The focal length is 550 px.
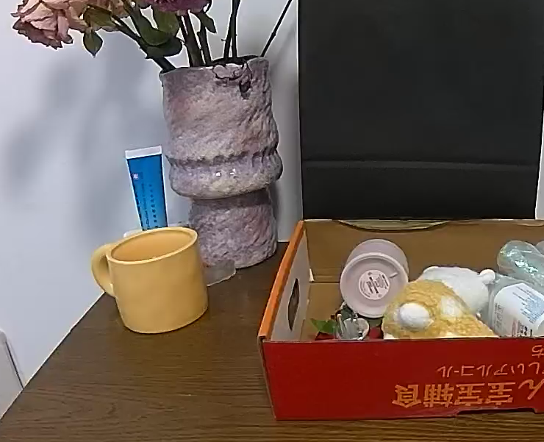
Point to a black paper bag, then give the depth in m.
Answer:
[422,98], 0.542 m

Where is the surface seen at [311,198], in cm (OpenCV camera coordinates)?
(4.2, -2.5, 59.9)

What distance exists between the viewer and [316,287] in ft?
1.88

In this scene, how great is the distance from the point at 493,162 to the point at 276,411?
0.35 m

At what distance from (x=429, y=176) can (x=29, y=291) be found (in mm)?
684

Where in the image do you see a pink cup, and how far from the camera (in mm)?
(372, 280), 435 mm

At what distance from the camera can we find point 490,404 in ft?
1.14

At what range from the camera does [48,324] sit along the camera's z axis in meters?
0.90

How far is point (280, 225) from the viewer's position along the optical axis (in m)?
0.74

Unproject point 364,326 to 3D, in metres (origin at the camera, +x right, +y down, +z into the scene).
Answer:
(0.074, 0.084, 0.431)

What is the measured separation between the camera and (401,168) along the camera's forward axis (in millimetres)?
569

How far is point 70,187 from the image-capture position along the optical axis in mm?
800

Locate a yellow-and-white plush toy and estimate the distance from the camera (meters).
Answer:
(437, 312), 0.378 meters

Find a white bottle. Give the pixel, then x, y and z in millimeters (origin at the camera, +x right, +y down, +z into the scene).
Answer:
[528,308], at (188, 61, 368)

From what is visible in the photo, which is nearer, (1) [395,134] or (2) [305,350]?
(2) [305,350]

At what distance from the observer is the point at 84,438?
0.39 meters

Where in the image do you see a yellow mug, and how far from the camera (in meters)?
(157, 282), 0.515 meters

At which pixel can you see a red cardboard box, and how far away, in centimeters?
(484,393), 34.5 centimeters

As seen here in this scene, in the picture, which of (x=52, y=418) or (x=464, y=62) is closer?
(x=52, y=418)

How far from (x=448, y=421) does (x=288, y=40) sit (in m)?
0.49

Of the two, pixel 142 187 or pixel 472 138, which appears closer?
pixel 472 138

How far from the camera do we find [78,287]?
856 millimetres

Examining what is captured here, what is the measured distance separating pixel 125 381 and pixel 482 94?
0.44 m
